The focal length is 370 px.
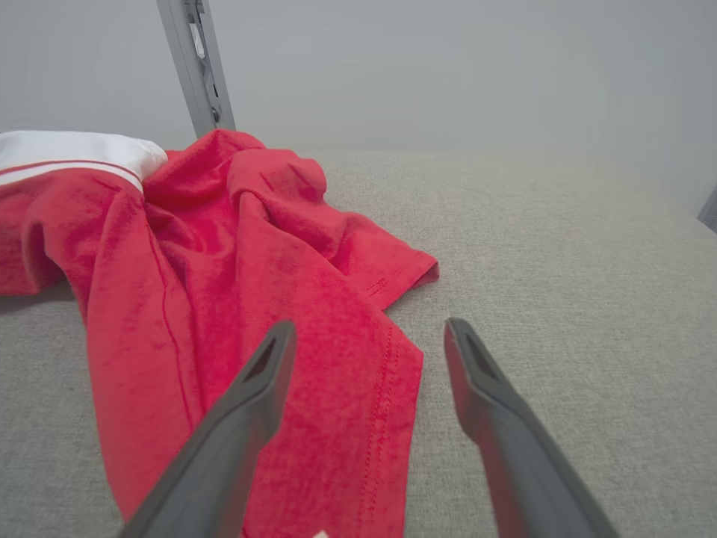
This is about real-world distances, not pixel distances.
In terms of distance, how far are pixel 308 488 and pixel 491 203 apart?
239 mm

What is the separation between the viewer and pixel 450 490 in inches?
4.99

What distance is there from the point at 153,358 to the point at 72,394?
5.3 centimetres

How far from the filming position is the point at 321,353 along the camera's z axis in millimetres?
152

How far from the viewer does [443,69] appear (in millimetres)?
577

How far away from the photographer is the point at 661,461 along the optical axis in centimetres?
13.5

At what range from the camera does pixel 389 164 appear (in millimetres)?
357

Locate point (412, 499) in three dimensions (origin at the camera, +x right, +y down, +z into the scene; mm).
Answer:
(19, 82, 124)

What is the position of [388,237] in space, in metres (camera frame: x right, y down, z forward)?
(0.017, -0.019, 0.220)

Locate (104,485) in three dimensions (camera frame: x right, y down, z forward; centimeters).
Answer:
(-9.4, 7.9, 12.8)

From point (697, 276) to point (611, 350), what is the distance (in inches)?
4.22

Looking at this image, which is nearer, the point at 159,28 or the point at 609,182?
the point at 609,182

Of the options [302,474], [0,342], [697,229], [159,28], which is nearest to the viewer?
[302,474]

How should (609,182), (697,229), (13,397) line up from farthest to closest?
(609,182) → (697,229) → (13,397)

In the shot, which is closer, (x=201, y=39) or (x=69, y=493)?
(x=69, y=493)

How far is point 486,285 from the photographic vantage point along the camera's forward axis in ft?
0.684

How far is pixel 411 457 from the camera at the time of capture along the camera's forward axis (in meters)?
0.135

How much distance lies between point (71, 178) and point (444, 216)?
21.7cm

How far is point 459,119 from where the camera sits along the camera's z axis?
2.027 ft

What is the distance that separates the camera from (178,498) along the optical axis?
0.175 ft

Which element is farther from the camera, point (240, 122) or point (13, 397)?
point (240, 122)

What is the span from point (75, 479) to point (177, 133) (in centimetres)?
63.5

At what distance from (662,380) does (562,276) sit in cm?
7.5
